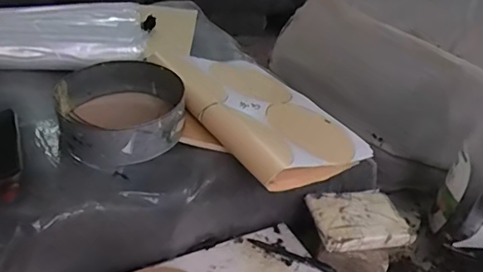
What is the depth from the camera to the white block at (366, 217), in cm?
72.3
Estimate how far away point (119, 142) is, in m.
0.638
